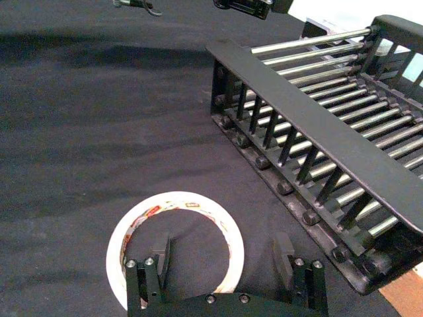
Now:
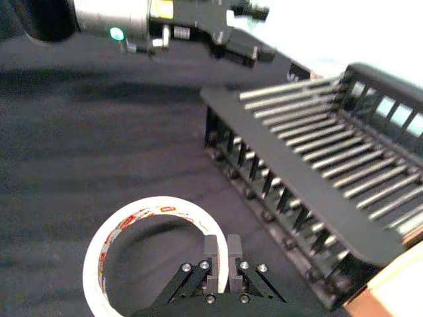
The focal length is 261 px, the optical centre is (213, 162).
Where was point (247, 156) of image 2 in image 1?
[260, 123]
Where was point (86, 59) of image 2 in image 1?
[79, 23]
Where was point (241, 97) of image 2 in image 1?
[253, 52]
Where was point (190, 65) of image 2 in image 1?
[193, 28]
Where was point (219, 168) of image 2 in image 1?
[227, 136]
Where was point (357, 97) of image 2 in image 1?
[383, 56]
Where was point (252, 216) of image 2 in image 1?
[266, 188]
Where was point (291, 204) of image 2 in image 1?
[312, 174]
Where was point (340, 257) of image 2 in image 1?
[373, 233]
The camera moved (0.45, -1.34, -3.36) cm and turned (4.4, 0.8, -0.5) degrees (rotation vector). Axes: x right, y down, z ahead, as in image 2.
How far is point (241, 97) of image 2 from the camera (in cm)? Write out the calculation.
Same point in image 1: (253, 52)
Lens distortion: small
Without the rotation = (253, 52) rotated by (-4.4, -0.8, 0.5) degrees = (249, 75)
Shift in y = 75 - 97 = -22 px
Pixels from centre = 75 - 162 = -87 px
Depth = (focal length × move down - pixels from centre × move ahead) / shift = (261 × (-1.34) - (-87) × (-3.36)) / (-22) = (-349.74 - 292.32) / (-22) = -642.06 / (-22) = 29.2 cm
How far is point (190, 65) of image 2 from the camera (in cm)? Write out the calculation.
Same point in image 1: (193, 28)
Lens distortion: small
Without the rotation = (193, 28) rotated by (-4.4, -0.8, 0.5) degrees = (191, 52)
Shift in y = 52 - 65 = -13 px
Pixels from centre = 52 - 162 = -110 px
Depth = (focal length × move down - pixels from centre × move ahead) / shift = (261 × (-1.34) - (-110) × (-3.36)) / (-13) = (-349.74 - 369.6) / (-13) = -719.34 / (-13) = 55.3 cm
